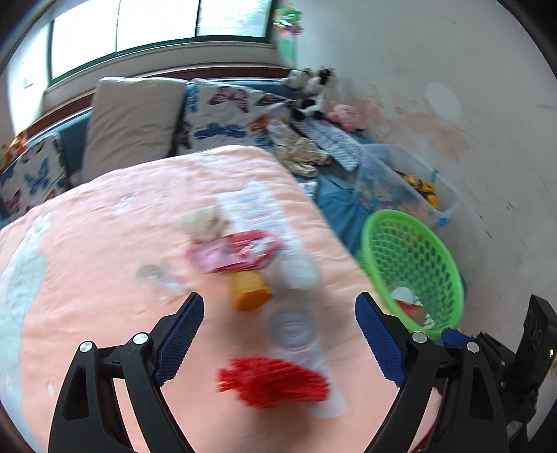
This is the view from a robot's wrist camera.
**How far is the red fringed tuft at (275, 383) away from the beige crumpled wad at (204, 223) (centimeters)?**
~20.1 cm

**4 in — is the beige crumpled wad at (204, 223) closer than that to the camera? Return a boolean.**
false

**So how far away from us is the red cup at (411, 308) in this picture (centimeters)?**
~30.3 cm

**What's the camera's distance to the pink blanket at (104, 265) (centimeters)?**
~23.6 cm

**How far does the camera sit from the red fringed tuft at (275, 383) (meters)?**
~0.158 m

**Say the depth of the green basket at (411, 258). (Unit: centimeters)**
~44.0 cm

